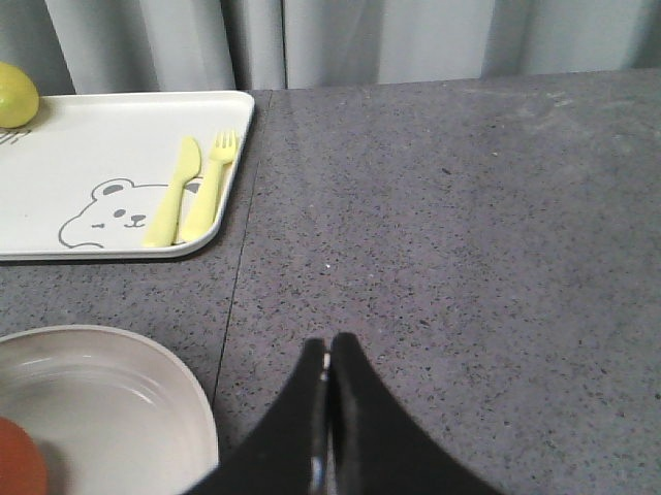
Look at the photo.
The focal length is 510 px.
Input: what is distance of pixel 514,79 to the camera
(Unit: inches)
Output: It's about 23 inches away.
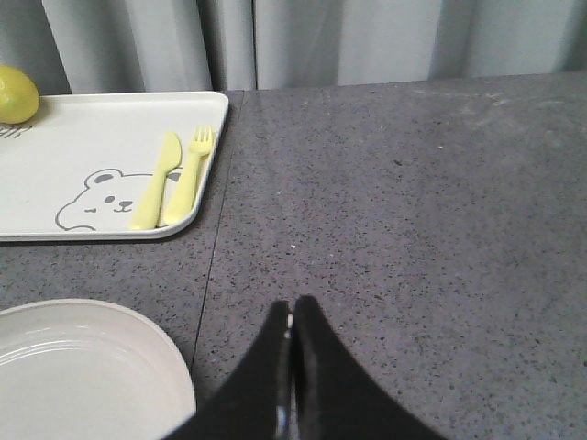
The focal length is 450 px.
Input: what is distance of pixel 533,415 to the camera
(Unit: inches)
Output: It's about 10 inches away.
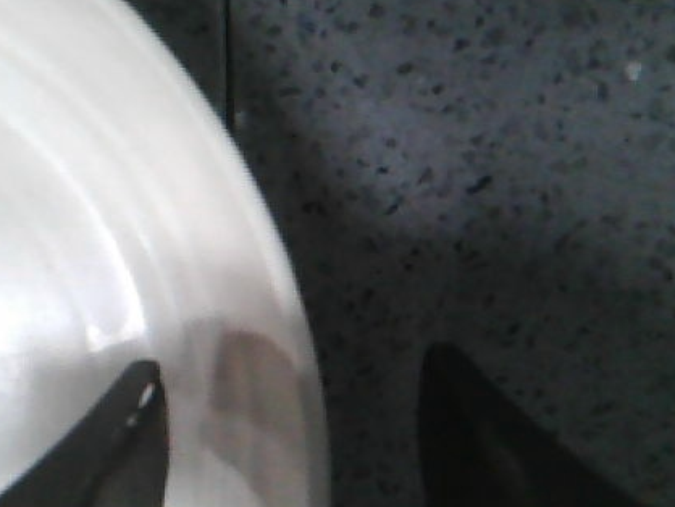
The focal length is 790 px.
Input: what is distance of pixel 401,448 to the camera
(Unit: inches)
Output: It's about 6 inches away.
